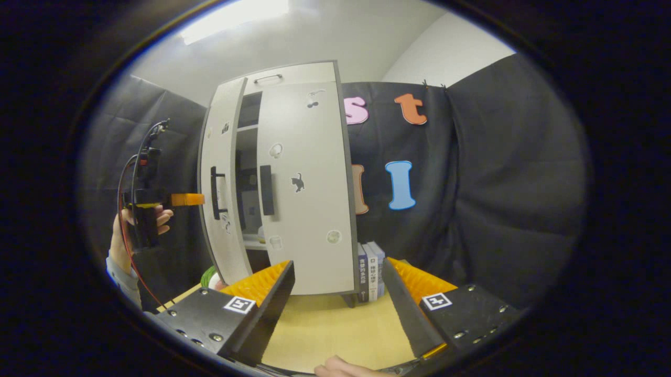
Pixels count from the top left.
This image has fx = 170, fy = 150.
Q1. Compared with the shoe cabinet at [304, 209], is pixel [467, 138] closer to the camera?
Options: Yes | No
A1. No

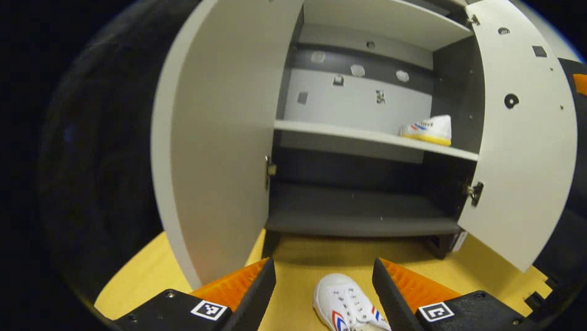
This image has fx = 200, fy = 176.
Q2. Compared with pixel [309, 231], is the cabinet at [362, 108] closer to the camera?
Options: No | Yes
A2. No

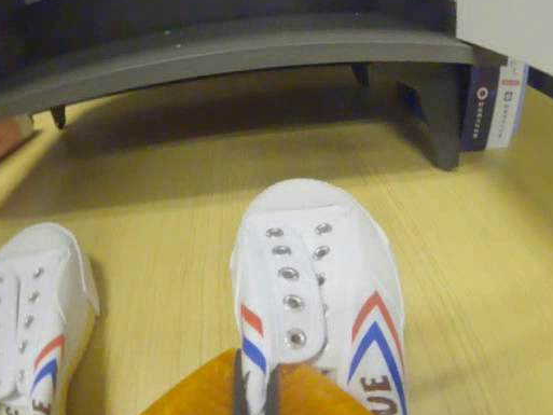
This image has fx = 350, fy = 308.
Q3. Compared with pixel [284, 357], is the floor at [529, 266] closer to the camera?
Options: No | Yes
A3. No

